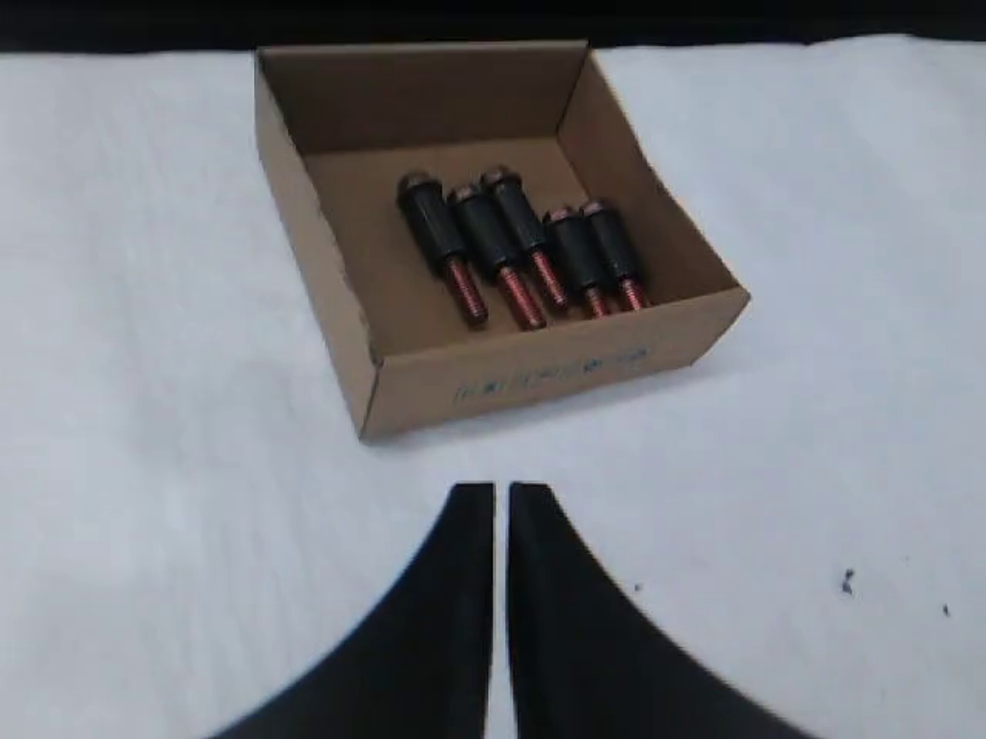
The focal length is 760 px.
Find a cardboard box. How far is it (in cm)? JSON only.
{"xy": [350, 116], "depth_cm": 36.4}
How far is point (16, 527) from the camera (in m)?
0.26
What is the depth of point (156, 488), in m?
0.28
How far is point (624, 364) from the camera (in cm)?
33.1
